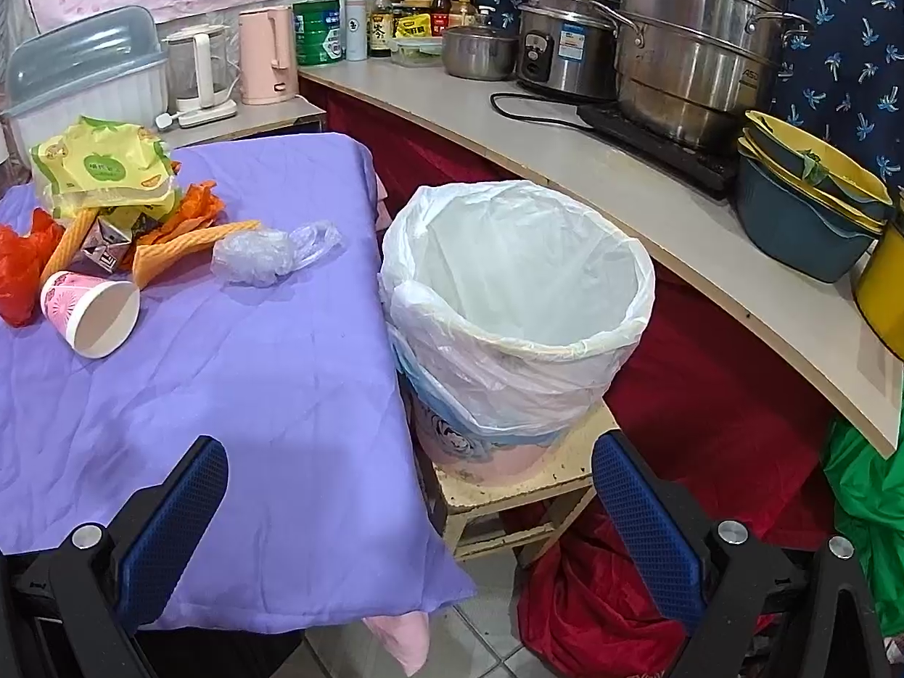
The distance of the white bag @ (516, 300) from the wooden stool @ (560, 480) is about 23.1 cm.
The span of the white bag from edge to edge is 23.0 cm.
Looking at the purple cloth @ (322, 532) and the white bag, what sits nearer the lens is the purple cloth.
